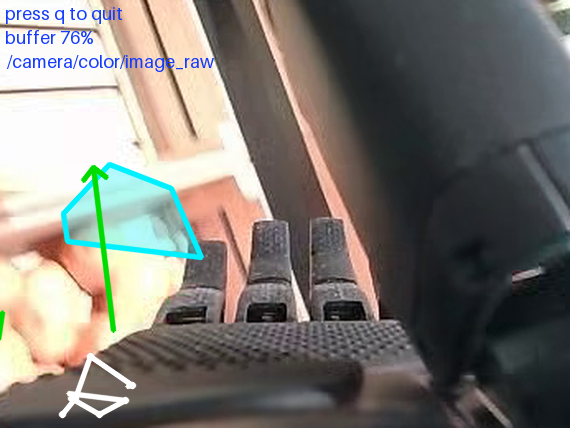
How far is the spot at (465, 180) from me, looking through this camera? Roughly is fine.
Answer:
2 in.
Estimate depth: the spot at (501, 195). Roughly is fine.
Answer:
2 in.
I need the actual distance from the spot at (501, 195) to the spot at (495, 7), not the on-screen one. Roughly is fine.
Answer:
1 in.
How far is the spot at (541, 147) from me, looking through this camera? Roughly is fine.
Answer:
2 in.
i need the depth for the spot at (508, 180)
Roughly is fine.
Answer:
2 in.
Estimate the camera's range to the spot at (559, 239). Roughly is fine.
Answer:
2 in.
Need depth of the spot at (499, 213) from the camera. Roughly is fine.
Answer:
2 in.
